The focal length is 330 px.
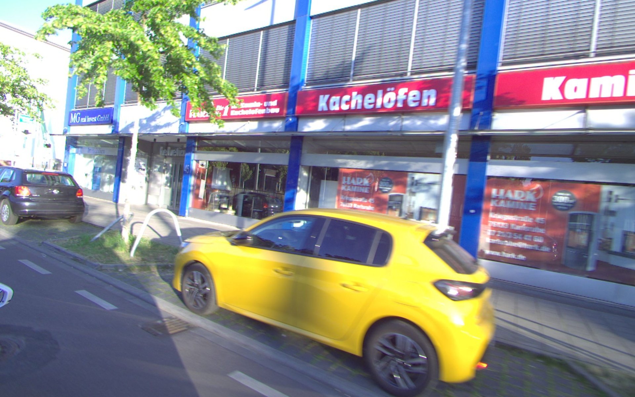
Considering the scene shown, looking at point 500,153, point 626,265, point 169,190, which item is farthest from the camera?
point 169,190

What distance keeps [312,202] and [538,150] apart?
20.5ft

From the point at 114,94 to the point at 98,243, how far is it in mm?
12161

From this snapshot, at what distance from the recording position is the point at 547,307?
18.1ft

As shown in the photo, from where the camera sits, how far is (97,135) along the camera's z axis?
14.5 meters

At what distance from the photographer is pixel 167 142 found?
15.7 metres

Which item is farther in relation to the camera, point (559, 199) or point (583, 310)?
point (559, 199)

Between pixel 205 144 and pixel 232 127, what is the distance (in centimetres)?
256

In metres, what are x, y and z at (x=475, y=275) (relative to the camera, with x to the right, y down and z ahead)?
(1.37, 0.58, 2.86)

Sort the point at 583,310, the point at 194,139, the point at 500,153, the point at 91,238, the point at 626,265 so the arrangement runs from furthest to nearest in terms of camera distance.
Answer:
the point at 194,139 → the point at 500,153 → the point at 91,238 → the point at 626,265 → the point at 583,310

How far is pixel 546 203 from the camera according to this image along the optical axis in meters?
6.75

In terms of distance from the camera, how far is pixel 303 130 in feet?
31.3

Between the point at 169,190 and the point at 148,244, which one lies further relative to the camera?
the point at 169,190

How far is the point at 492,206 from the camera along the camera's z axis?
286 inches

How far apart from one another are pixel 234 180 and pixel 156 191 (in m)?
4.50

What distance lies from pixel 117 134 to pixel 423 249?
1444cm

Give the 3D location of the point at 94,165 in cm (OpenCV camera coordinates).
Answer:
(-1183, -214, 1719)

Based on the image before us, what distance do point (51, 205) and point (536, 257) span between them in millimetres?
11701

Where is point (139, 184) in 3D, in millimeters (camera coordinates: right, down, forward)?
(-8877, -1083, 16157)

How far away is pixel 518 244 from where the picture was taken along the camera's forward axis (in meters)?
6.99

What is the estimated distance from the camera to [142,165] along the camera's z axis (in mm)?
16156

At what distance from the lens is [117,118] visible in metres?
15.0

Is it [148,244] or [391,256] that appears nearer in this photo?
[391,256]
